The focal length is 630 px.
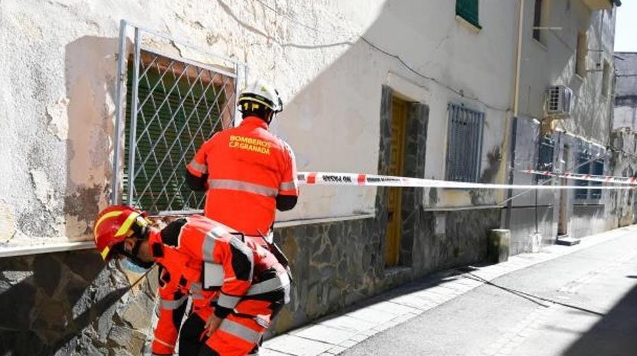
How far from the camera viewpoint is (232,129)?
11.8 ft

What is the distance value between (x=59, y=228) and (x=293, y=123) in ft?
8.50

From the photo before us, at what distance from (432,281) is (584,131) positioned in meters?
10.2

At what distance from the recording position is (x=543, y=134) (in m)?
13.3

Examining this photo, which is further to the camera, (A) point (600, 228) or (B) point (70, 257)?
(A) point (600, 228)

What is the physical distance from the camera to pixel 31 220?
138 inches

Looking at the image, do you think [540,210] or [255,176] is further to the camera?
[540,210]

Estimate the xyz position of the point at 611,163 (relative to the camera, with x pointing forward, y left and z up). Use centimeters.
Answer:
(2079, -980, 47)

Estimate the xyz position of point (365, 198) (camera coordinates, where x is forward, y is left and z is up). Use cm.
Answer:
(732, -54, -24)

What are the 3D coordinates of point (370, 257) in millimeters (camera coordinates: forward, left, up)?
(7482, -618, -945)

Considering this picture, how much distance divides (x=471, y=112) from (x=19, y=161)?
7.83 metres

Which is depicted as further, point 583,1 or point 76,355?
point 583,1

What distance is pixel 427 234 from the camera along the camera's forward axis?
9028 mm

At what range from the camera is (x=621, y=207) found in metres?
22.8

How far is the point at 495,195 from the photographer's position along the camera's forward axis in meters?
11.3

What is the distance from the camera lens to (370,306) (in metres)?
7.10

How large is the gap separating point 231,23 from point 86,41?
56.9 inches

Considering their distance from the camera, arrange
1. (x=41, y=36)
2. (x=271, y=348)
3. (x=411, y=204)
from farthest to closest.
(x=411, y=204) → (x=271, y=348) → (x=41, y=36)

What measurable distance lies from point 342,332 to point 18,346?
10.5ft

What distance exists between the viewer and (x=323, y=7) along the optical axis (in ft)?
20.6

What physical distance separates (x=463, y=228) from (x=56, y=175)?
24.9 feet

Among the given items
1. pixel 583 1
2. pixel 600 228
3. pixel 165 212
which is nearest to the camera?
pixel 165 212

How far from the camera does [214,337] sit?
3082 millimetres
